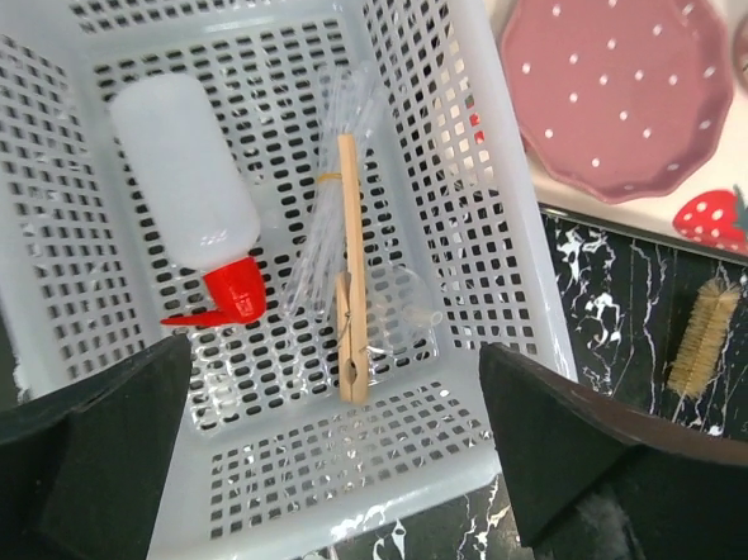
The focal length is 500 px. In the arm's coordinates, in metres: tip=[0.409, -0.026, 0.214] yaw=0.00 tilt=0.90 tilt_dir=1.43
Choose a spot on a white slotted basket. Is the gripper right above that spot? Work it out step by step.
White slotted basket: pixel (36, 53)
Spot straight below the gripper: (289, 320)
Offset right in the image ~ -0.149 m
Offset up in the image ~ 0.153 m
Image right, in the arm's axes = (cos(yaw), sin(yaw)) = (cos(0.00), sin(0.00)) = (1.000, 0.000)
Image up, in the arm's axes = (-sin(yaw), cos(yaw)) = (0.000, 1.000)
Move = offset right * image right + offset up * image up = -0.149 * (1.000, 0.000) + 0.153 * (0.000, 1.000) = (-0.149, 0.153) m
Target = tip + move = (0.409, -0.026) + (-0.149, 0.153) = (0.260, 0.127) m
Length of the move = sqrt((-0.149)**2 + 0.153**2) = 0.214 m
Lined up (within 0.02 m)? 0.214 >= 0.02, so no
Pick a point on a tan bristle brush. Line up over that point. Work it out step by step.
Tan bristle brush: pixel (715, 304)
Spot straight below the gripper: (289, 320)
Offset right in the image ~ 0.334 m
Offset up in the image ~ 0.014 m
Image right, in the arm's axes = (cos(yaw), sin(yaw)) = (cos(0.00), sin(0.00)) = (1.000, 0.000)
Image up, in the arm's axes = (-sin(yaw), cos(yaw)) = (0.000, 1.000)
Move = offset right * image right + offset up * image up = 0.334 * (1.000, 0.000) + 0.014 * (0.000, 1.000) = (0.334, 0.014) m
Target = tip + move = (0.409, -0.026) + (0.334, 0.014) = (0.743, -0.012) m
Length of the move = sqrt(0.334**2 + 0.014**2) = 0.334 m
Lined up before moving (within 0.02 m)? 0.334 >= 0.02, so no
